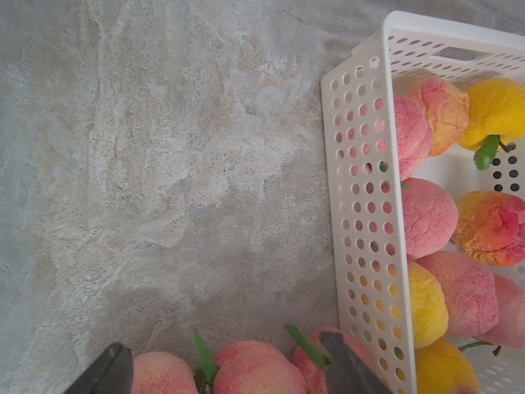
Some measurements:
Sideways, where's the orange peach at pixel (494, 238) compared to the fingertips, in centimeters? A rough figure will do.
26 centimeters to the right.

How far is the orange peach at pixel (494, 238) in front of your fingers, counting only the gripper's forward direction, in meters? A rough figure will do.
0.17 meters.

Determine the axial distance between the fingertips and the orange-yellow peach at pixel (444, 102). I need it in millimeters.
207 millimeters.

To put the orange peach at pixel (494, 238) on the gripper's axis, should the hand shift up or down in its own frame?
Down.

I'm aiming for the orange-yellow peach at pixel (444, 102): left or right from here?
Right.

